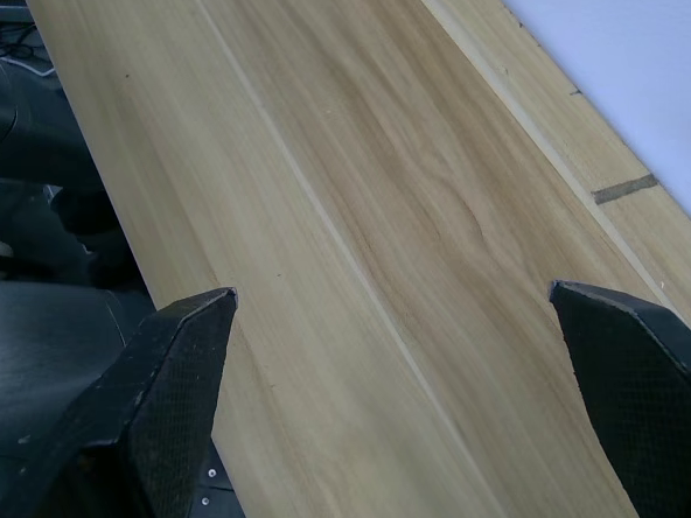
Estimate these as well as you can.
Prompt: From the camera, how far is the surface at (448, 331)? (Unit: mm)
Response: 246

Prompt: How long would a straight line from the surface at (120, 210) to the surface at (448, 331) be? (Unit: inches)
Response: 7.7

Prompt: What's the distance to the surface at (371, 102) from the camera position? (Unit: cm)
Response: 29.2

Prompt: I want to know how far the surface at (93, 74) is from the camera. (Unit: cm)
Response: 28.9

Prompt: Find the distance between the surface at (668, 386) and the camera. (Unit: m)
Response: 0.065

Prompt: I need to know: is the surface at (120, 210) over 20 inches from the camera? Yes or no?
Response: No.

